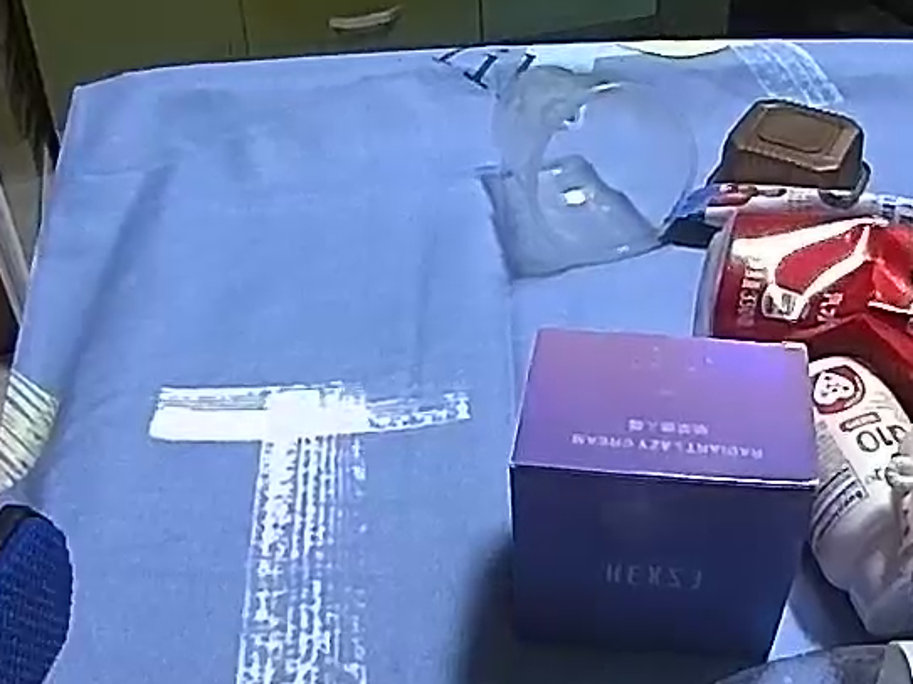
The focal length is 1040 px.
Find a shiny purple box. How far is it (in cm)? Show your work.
Location: (658, 451)
Edges: (511, 481), (811, 507)
Apparent size = √((811 − 511)² + (507 − 481)²) = 301 px
Physical size ≈ 7.6 cm
Depth = focal length × physical size ÷ apparent size = 1040 × 7.6 ÷ 301 = 26.3 cm
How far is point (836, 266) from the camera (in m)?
0.325
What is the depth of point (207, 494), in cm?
34.3
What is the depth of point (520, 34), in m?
2.086
